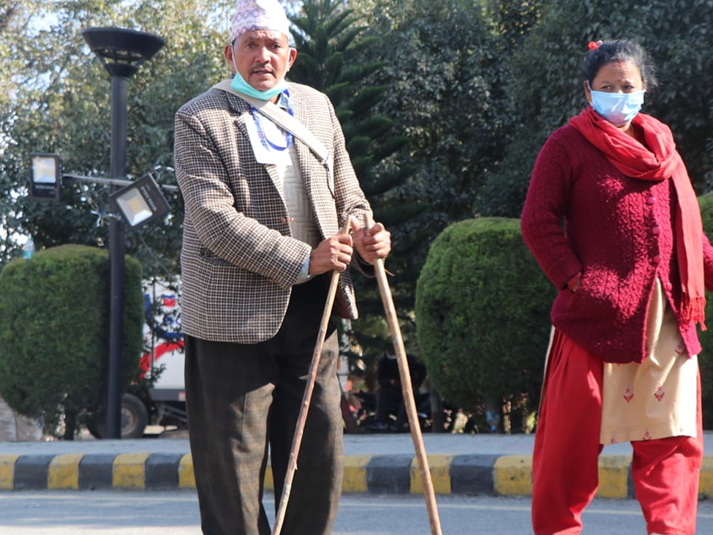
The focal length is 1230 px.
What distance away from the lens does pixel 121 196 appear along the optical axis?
436 inches

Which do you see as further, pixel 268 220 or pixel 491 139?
pixel 491 139

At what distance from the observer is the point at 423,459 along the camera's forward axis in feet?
11.4

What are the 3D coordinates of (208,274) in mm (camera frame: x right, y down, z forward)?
(-456, 20, 3792)

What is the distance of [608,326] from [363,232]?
1.02 meters

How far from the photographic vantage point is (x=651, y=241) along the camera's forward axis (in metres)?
4.24

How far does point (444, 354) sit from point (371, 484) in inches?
109

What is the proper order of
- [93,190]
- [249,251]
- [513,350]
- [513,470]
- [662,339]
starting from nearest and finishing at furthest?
[249,251], [662,339], [513,470], [513,350], [93,190]

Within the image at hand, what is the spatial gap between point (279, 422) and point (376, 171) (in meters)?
13.0

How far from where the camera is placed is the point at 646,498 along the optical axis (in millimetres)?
4128

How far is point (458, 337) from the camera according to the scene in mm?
9956

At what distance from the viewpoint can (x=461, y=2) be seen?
17513 mm

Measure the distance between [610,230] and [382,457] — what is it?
11.4ft

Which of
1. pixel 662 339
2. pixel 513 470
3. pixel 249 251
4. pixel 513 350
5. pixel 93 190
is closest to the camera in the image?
pixel 249 251

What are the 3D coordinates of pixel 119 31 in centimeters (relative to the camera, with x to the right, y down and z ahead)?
(-209, -209, 1089)

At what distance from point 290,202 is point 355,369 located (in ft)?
51.7

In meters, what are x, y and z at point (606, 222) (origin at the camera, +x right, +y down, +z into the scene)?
(0.86, -0.16, 4.24)

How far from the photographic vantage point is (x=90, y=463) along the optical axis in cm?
829

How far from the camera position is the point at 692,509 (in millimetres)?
4161

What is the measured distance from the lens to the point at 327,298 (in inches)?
142

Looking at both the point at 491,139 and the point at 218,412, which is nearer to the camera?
the point at 218,412

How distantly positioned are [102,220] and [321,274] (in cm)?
1318

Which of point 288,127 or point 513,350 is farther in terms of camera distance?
point 513,350
